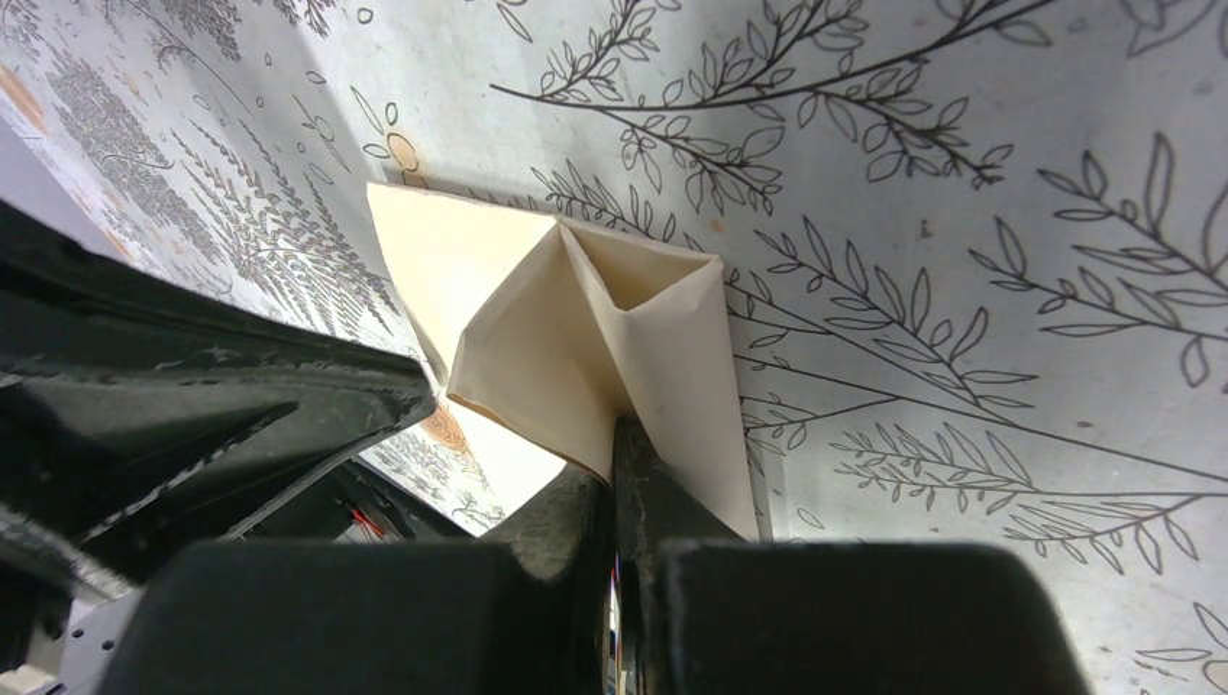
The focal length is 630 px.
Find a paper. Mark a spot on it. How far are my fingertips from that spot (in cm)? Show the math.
Where the fingertips would meet: pixel (616, 431), depth ~ 14.9 cm
Paper: pixel (569, 312), depth ~ 11.3 cm
Forward = object depth - fingertip depth = 11.3 - 14.9 = -3.6 cm
Right of the fingertips ~ -0.8 cm
Down from the fingertips ~ -2.6 cm
Distance = sqrt(forward**2 + right**2 + down**2) = sqrt((-3.6)**2 + (-0.8)**2 + (-2.6)**2) = 4.5 cm
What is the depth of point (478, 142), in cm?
11.7
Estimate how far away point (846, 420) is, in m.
0.103
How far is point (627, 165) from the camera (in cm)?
9.8
